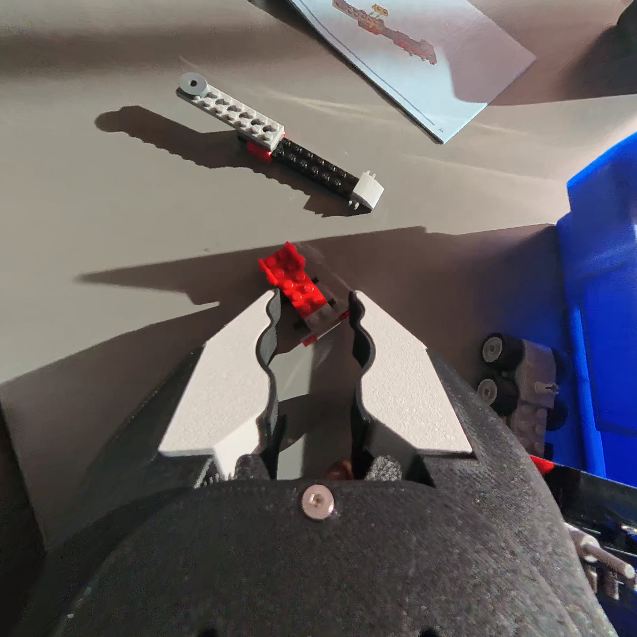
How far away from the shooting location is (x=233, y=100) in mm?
163

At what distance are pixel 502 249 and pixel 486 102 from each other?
4.74 inches

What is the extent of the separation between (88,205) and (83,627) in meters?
0.19

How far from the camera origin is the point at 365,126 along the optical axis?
18.6 centimetres

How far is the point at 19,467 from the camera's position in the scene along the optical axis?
12.6cm

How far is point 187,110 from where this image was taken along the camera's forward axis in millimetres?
175

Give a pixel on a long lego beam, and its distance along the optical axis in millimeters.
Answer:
(275,141), 163 millimeters

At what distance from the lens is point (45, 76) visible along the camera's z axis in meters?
0.17

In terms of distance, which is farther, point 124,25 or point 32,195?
point 124,25

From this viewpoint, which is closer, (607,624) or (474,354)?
(607,624)

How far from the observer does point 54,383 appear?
0.13 metres

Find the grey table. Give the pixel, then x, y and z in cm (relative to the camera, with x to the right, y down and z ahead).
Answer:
[103,213], at (-12.5, -6.1, 15.5)

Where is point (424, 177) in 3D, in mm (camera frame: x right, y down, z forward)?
(72, -96, 182)

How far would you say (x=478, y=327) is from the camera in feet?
0.53

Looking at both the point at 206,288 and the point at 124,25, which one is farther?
the point at 124,25

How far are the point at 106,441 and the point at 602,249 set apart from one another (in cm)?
26.5

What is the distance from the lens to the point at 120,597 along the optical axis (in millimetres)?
39

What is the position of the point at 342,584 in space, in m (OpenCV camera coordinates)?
(0.004, 0.041, 0.041)

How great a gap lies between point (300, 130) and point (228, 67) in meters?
0.07
